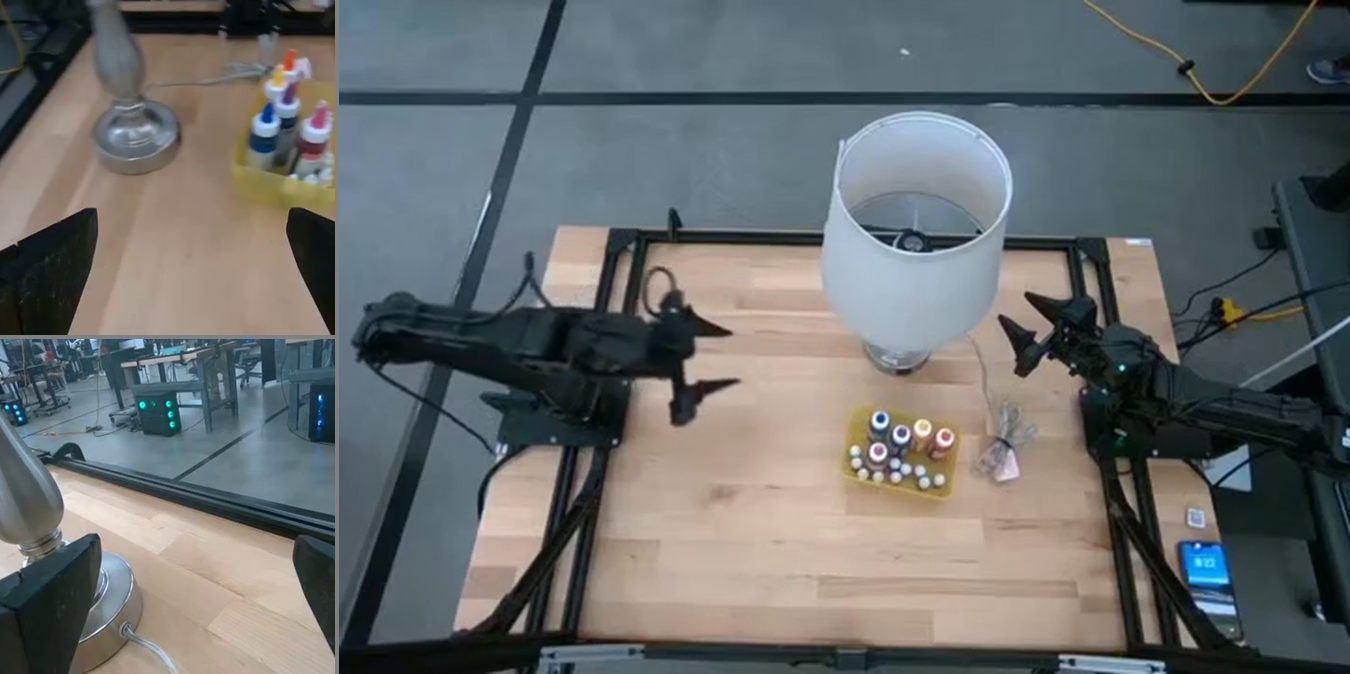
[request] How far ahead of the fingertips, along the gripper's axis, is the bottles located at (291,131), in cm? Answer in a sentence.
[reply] The gripper's remaining advance to be level with the bottles located at (291,131) is 26.2cm.
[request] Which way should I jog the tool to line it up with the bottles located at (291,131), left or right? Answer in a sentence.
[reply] The side of the gripper that the bottles located at (291,131) is on is the right.
